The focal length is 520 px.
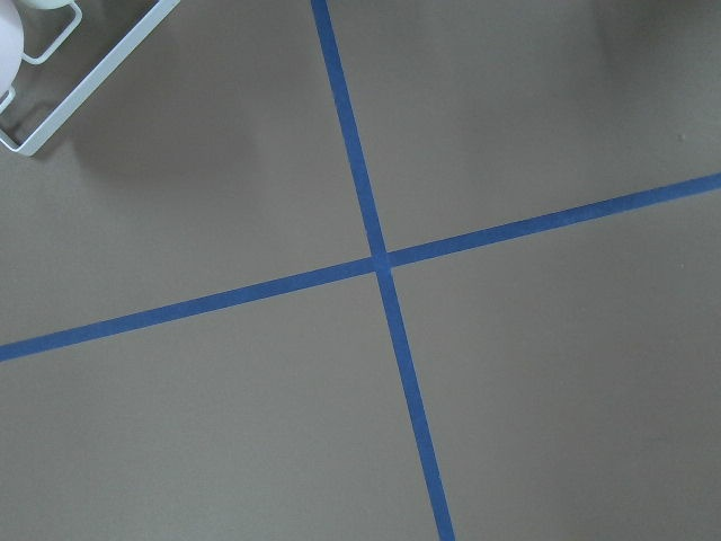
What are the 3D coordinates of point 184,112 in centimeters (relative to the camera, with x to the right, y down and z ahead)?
(-11.3, -10.4, 33.6)

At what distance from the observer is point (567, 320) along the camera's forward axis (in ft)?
1.102

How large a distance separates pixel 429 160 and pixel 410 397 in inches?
6.00

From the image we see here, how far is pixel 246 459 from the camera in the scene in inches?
13.36

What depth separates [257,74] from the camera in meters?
0.335

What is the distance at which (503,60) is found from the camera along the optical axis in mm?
334

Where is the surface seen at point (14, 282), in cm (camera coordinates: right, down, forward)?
(-22.5, 0.6, 33.9)

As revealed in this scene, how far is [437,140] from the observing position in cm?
33.5

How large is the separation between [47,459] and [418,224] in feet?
0.936

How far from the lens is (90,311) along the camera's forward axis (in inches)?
13.33

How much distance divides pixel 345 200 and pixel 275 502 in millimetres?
200

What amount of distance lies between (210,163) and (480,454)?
255mm

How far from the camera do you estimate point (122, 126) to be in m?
0.337

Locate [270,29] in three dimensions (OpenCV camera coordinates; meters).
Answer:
(-0.058, -0.156, 0.335)

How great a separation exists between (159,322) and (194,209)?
0.077m

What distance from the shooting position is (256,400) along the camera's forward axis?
0.339m

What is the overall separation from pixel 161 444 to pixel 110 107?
0.721ft

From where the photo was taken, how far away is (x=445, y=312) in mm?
337
